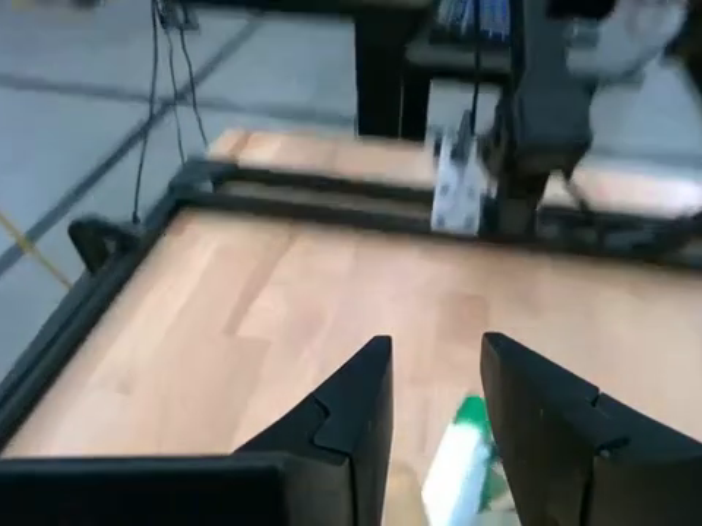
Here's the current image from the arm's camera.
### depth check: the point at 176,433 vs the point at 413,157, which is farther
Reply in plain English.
The point at 413,157 is the farther one.

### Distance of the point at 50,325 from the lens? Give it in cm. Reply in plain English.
Maybe 41.7 centimetres.

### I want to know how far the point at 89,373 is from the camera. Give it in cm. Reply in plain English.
I'd estimate 39.8 centimetres.

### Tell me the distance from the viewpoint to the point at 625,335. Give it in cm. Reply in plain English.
Somewhere near 40.3 centimetres.

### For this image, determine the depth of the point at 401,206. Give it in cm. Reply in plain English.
Somewhere near 52.6 centimetres.

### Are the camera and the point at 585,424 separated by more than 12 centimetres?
No.

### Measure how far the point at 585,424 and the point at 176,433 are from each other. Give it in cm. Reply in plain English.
About 35.4 centimetres, straight-line.

